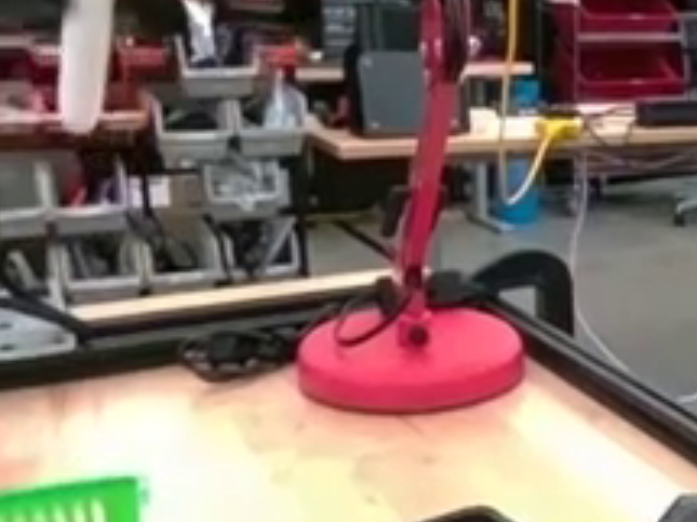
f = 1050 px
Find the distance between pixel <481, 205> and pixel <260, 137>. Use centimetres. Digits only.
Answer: 251
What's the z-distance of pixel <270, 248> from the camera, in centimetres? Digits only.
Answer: 260
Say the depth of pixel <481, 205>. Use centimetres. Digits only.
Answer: 487
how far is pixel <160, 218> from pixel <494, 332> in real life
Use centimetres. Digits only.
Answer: 191
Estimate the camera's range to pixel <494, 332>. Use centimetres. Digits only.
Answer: 70
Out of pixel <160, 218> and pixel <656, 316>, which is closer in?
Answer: pixel <160, 218>
